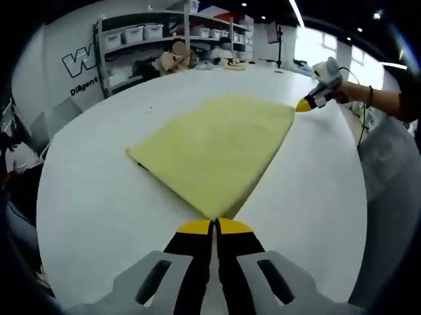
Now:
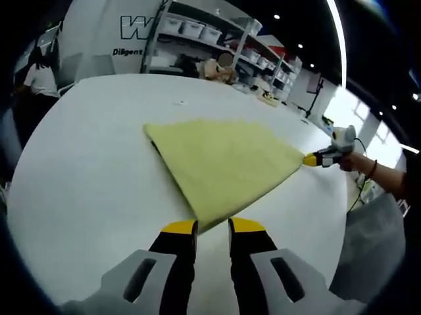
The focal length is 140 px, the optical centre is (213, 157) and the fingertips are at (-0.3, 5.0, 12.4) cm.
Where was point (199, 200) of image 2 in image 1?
[203, 200]
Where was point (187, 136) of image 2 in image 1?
[169, 140]
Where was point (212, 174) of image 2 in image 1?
[208, 169]
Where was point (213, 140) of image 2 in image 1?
[196, 132]
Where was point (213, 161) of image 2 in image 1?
[204, 155]
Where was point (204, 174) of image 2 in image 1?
[200, 173]
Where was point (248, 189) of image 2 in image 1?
[250, 166]
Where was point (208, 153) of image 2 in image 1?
[196, 148]
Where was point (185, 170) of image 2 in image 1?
[179, 176]
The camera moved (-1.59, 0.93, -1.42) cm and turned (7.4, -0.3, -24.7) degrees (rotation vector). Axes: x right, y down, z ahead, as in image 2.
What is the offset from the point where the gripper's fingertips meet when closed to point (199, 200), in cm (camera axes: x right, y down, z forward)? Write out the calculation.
Same point in image 1: (203, 200)
Lens distortion: too large to triangulate
Depth ≈ 16.3 cm
Right of the camera ≈ -1.7 cm
Down from the camera ≈ 5.3 cm
Offset = (right, down, depth) - fingertips = (-1.7, 5.3, 16.3) - (-0.3, 5.0, 12.4) = (-1.4, 0.3, 3.9) cm
Between the fingers? no
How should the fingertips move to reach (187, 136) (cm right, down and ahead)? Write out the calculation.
Same point in image 1: (169, 140)
Lens distortion: small
Corrected for the turn = (169, 140) rotated by (-7.4, 0.3, 24.7) degrees = (178, 141)
Disparity in x = 178 - 187 = -9 px, too small to triangulate
Depth ≈ 26.3 cm
Right of the camera ≈ -5.1 cm
Down from the camera ≈ -4.1 cm
Offset = (right, down, depth) - fingertips = (-5.1, -4.1, 26.3) - (-0.3, 5.0, 12.4) = (-4.8, -9.1, 13.9) cm
Between the fingers? no
